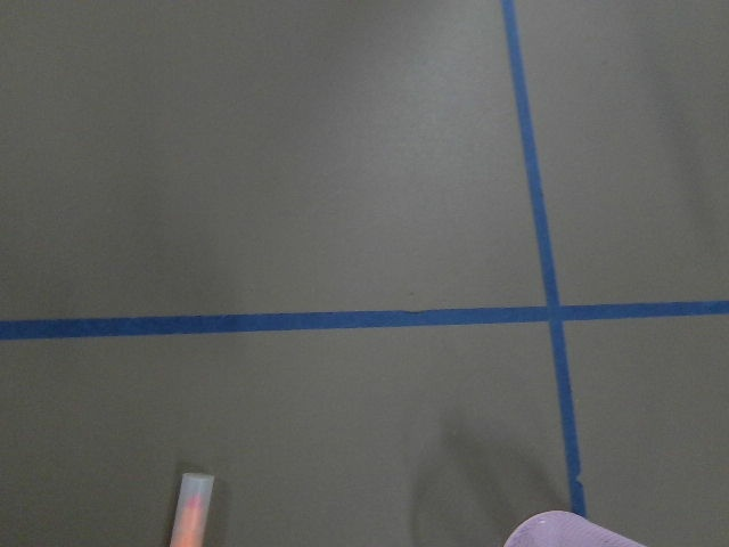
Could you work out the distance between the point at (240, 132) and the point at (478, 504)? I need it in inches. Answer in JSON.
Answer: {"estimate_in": 11.0}
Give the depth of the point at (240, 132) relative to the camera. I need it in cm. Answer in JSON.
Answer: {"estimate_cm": 33.9}
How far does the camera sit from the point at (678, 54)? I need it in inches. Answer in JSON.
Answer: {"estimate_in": 18.1}
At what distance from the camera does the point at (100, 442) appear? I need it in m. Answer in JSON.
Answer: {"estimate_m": 0.282}
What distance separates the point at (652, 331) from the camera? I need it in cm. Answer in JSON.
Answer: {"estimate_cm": 39.0}
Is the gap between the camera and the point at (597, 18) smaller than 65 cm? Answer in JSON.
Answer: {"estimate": true}
